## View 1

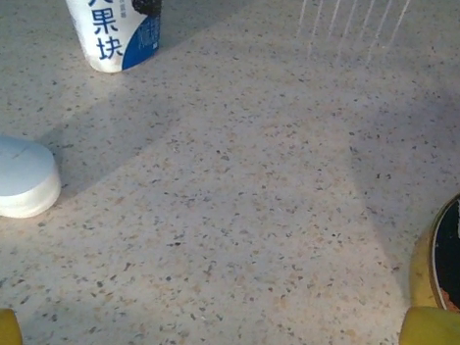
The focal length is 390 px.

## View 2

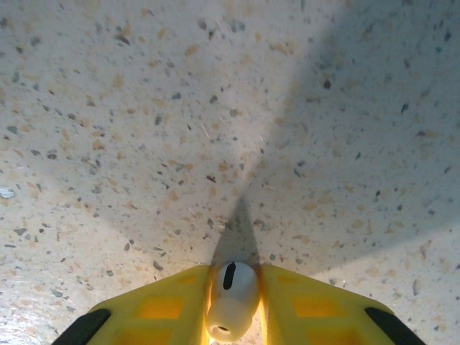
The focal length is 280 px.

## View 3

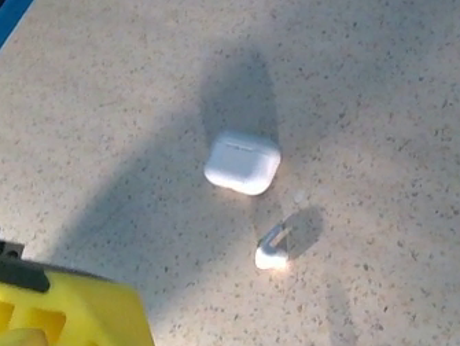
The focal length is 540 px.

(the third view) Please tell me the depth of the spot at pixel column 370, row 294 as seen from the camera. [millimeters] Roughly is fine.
340
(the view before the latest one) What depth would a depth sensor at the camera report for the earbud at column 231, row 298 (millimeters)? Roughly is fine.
82
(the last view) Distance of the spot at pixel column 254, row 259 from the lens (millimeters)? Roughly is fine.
388
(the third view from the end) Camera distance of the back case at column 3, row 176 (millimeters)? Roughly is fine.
188
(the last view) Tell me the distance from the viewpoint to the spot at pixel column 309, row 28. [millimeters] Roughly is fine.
451
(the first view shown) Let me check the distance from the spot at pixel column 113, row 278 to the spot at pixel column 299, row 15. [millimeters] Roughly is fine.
316
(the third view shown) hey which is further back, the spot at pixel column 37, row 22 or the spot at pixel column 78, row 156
spot at pixel column 37, row 22
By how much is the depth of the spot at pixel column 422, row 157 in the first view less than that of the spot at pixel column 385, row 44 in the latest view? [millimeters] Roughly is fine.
151
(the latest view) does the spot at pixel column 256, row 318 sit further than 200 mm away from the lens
yes
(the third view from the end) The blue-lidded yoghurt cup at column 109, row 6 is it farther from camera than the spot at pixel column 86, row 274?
yes
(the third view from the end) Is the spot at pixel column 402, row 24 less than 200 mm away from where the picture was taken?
no
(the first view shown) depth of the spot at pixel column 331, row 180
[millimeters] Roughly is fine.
237
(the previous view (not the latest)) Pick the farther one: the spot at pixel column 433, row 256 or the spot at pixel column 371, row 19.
spot at pixel column 433, row 256
